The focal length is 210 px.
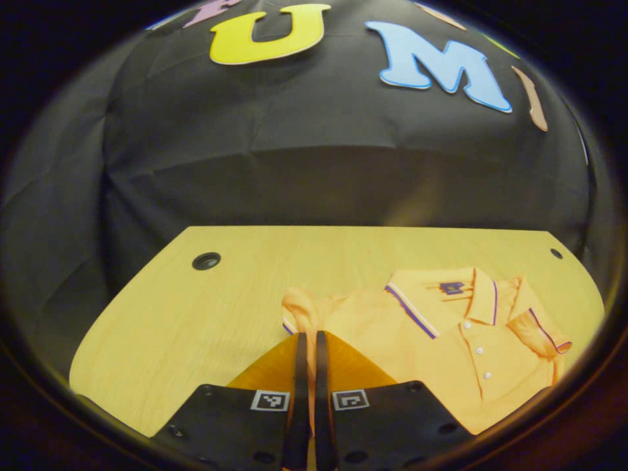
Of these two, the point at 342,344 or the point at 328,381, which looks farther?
the point at 342,344

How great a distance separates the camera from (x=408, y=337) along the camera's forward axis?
181mm

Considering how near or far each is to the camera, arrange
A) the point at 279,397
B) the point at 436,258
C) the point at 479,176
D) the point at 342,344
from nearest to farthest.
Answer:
the point at 279,397 → the point at 342,344 → the point at 436,258 → the point at 479,176

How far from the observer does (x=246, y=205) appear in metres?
0.48

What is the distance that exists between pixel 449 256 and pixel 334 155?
0.31 meters

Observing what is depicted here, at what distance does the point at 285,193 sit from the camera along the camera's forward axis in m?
0.45

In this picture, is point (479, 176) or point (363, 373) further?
point (479, 176)

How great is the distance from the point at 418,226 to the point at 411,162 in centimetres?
16.7

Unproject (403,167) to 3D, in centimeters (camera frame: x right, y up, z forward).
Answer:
(18.5, 16.0, 38.6)

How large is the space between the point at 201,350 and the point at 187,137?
53.6cm

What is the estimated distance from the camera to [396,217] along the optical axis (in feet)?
1.44

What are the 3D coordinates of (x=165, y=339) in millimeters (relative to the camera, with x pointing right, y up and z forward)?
(-176, -139, 170)

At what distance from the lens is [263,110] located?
37.5 centimetres

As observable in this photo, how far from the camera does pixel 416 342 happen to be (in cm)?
17.3

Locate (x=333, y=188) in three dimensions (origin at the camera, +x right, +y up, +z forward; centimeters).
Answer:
(4.1, 11.2, 43.0)

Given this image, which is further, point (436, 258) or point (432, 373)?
point (436, 258)

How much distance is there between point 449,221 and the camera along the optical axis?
425 millimetres

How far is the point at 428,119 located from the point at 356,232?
324 mm

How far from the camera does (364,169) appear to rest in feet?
1.31

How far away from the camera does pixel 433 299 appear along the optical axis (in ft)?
0.72

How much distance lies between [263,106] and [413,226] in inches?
17.95

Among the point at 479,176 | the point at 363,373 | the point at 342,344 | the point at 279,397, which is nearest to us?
the point at 279,397

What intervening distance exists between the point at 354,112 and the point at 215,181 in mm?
373
